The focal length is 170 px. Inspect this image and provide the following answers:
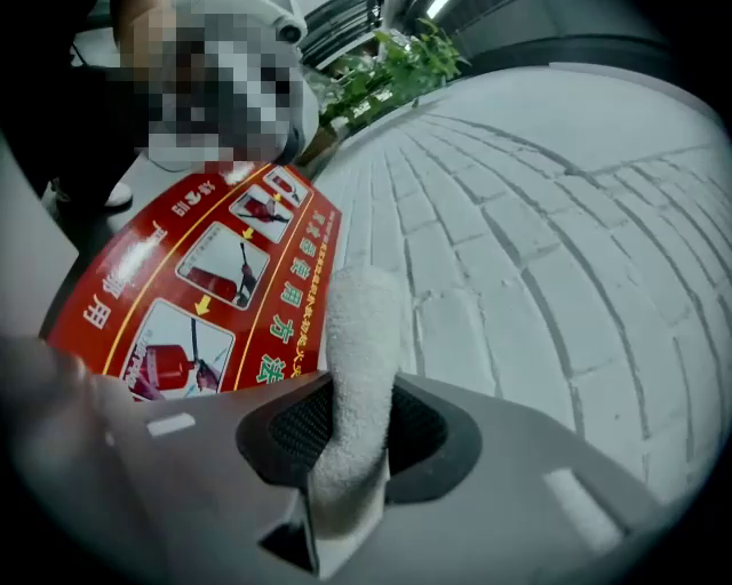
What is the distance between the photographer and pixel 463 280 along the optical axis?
174 mm

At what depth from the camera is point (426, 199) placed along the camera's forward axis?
0.290 m

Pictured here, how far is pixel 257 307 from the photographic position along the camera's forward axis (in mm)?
126

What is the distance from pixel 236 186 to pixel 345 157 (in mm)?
1306

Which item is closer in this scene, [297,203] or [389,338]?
[389,338]

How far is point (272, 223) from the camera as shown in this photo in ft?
0.556

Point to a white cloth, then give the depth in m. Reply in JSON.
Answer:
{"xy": [364, 326], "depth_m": 0.087}

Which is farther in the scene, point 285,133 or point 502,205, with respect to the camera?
point 502,205

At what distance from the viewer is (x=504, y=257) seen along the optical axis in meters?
0.156

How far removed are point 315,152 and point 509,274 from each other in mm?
1648

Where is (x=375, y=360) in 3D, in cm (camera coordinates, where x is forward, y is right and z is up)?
(8.0, 0.5, -3.7)

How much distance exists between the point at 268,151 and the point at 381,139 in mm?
1123

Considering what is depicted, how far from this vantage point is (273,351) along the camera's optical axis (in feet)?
0.405

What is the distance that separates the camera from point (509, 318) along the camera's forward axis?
127 millimetres

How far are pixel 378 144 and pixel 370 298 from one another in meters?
1.083

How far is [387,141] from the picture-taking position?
74.6cm

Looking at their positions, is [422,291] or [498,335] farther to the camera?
[422,291]

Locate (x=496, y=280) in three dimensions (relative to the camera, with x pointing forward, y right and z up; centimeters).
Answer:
(15.1, 13.5, 0.6)
